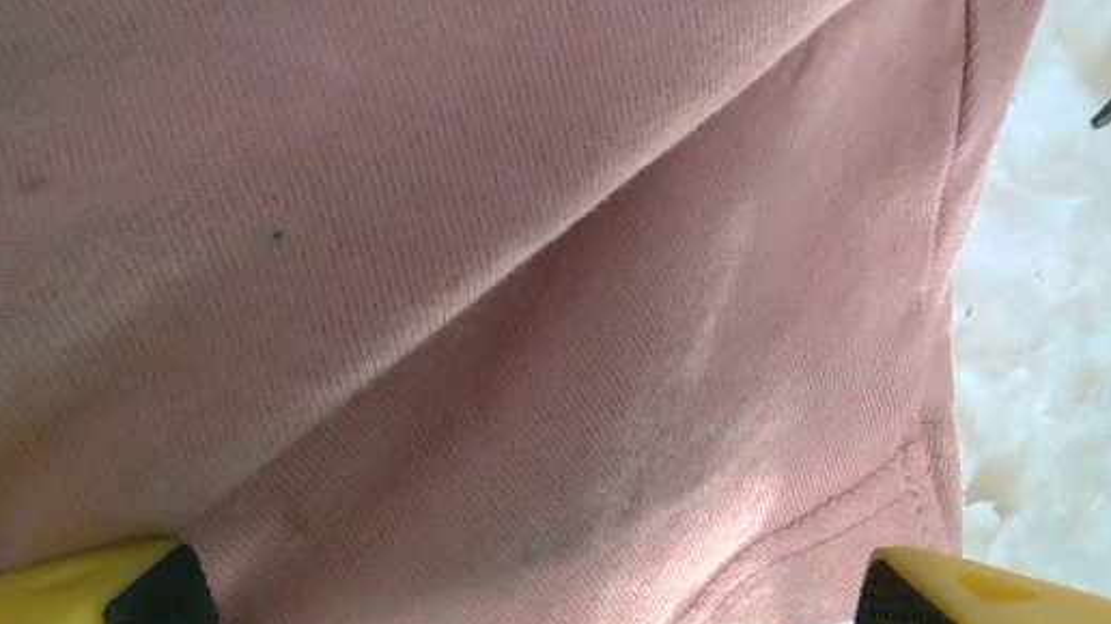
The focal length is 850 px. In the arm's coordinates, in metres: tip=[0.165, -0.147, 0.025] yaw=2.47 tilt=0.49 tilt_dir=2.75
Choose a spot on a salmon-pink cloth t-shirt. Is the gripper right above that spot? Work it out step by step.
Salmon-pink cloth t-shirt: pixel (410, 177)
Where the gripper would land: (471, 515)
Gap right in the image ≈ -0.006 m
Gap up in the image ≈ 0.043 m
Image right, in the arm's axes = (cos(yaw), sin(yaw)) = (cos(2.47), sin(2.47)) = (-0.783, 0.622)
Image up, in the arm's axes = (-sin(yaw), cos(yaw)) = (-0.622, -0.783)
Move = gap right * image right + gap up * image up = -0.006 * (-0.783, 0.622) + 0.043 * (-0.622, -0.783) = (-0.022, -0.037) m
New position = tip + move = (0.165, -0.147) + (-0.022, -0.037) = (0.143, -0.184) m
Distance to move = sqrt((-0.022)^2 + (-0.037)^2) = 0.043 m
Lined up (within 0.02 m)? 0.043 >= 0.02, so no
